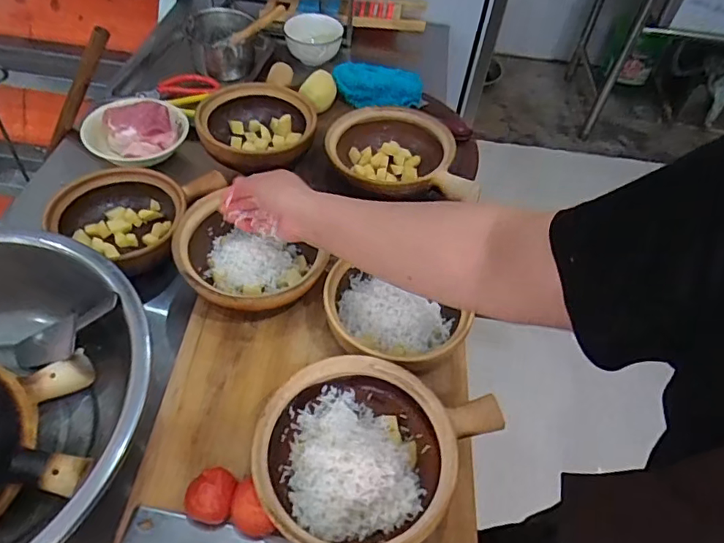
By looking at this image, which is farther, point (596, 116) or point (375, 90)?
point (596, 116)

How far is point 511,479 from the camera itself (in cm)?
133.2

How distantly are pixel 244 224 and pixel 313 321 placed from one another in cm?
14.2

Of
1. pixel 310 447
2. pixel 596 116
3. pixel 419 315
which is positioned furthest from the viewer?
pixel 596 116

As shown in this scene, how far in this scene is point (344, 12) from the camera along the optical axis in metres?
1.134

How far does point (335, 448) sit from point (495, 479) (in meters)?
0.977

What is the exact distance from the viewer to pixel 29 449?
1.613 ft

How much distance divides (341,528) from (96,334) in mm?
340

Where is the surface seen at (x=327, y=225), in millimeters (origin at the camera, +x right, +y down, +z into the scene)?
(-33, -44, 508)

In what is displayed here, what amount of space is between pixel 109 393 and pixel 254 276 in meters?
0.196

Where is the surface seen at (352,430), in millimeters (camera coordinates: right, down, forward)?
(-9, 150, 511)

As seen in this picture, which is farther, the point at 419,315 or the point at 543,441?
the point at 543,441

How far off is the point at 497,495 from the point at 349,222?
1.061m

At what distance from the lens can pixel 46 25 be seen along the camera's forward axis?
1.349 metres

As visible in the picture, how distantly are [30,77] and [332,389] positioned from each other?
1.183 metres

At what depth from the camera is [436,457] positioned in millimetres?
503

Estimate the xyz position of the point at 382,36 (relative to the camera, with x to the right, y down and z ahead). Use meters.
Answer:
(0.045, -0.512, 1.141)

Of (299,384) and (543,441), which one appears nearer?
(299,384)

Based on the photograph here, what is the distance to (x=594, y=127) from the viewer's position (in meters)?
2.564

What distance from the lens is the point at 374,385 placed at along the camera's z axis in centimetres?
54.3

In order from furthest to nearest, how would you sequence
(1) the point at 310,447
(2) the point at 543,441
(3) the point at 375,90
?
(2) the point at 543,441 → (3) the point at 375,90 → (1) the point at 310,447

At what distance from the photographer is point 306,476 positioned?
1.586ft

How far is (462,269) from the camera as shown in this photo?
0.425m
